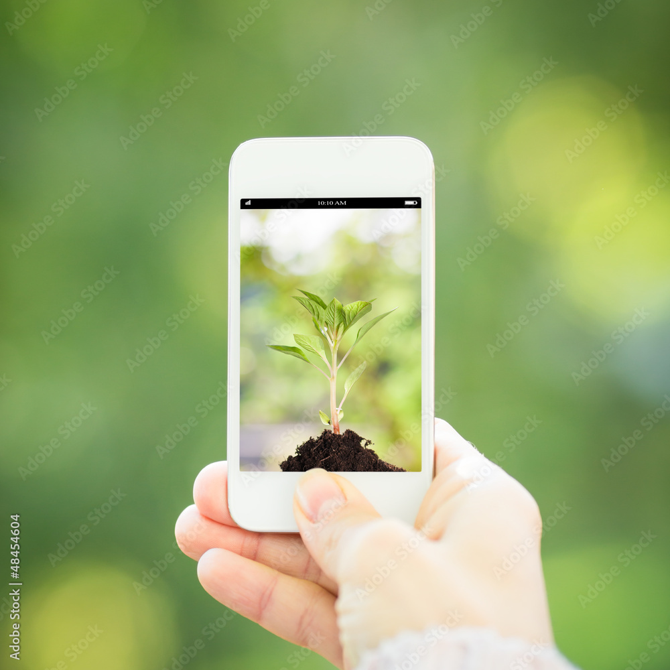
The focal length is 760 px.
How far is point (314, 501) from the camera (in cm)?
20.4
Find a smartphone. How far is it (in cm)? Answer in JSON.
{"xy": [329, 321], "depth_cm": 22.5}
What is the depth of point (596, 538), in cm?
28.8
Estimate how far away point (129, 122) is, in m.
0.301
